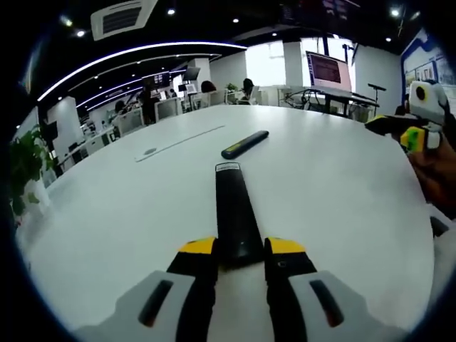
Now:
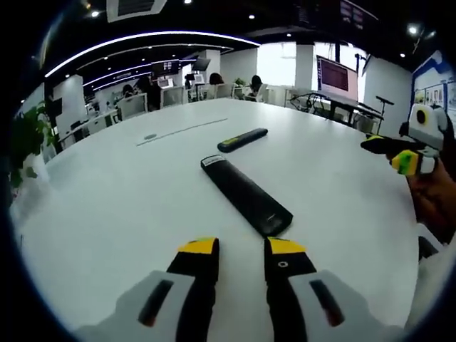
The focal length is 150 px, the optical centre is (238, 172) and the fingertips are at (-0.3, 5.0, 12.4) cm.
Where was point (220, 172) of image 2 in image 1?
[223, 179]
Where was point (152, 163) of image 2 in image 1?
[154, 178]
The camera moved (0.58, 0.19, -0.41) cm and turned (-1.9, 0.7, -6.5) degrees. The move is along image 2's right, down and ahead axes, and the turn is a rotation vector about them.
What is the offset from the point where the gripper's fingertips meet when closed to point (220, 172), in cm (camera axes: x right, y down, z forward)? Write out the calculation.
Match in image 1: (223, 179)
Lens distortion: small
Without the rotation = (223, 179) rotated by (1.9, -0.7, 6.5) degrees = (221, 172)
Shift in x = 221 − 220 = 1 px, too small to triangulate
Depth by eye ≈ 18.9 cm
Right of the camera = (x − centre x) × depth ÷ focal length = (220 − 238) × 18.9 ÷ 150 = -2.3 cm
Down from the camera = (y − centre y) × depth ÷ focal length = (172 − 172) × 18.9 ÷ 150 = 0.0 cm
Offset = (right, down, depth) − fingertips = (-2.3, 0.0, 18.9) − (-0.3, 5.0, 12.4) = (-2.0, -5.0, 6.5) cm
Would closing now pinch that exact spot? no
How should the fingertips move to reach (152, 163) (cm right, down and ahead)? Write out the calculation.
Match in image 1: (154, 178)
Lens distortion: too large to triangulate
Depth by eye ≈ 23.7 cm
Right of the camera ≈ -15.6 cm
Down from the camera ≈ -1.7 cm
Offset = (right, down, depth) − fingertips = (-15.6, -1.7, 23.7) − (-0.3, 5.0, 12.4) = (-15.3, -6.7, 11.3) cm
Would closing now pinch that exact spot? no
